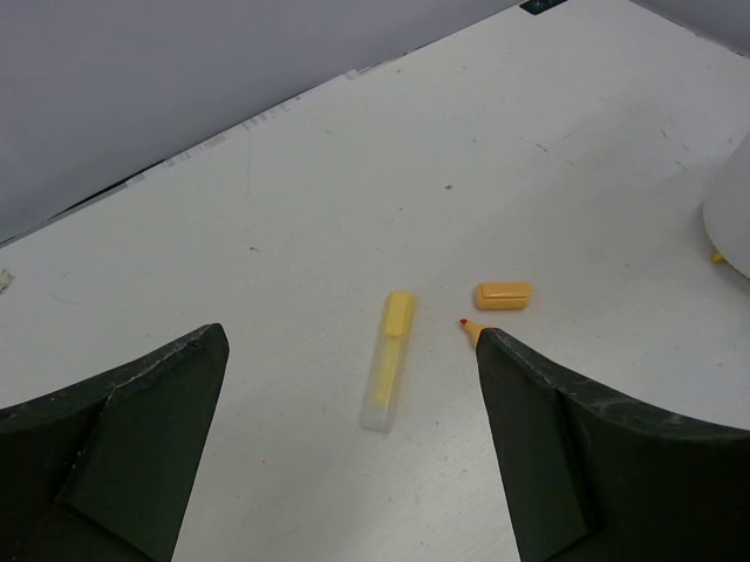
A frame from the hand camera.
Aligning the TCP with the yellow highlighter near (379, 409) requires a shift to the right.
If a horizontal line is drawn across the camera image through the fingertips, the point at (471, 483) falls below it.
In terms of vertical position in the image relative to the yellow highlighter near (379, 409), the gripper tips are further up.
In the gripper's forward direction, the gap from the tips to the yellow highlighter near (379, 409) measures 7 cm.
